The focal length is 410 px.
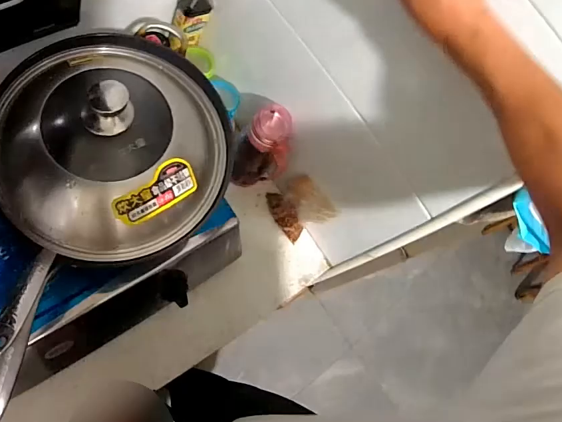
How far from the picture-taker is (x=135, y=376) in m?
0.61

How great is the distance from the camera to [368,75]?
529 mm

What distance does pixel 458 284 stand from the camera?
71.14 inches

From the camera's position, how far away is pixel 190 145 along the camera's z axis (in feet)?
1.68

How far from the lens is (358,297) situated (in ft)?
5.38
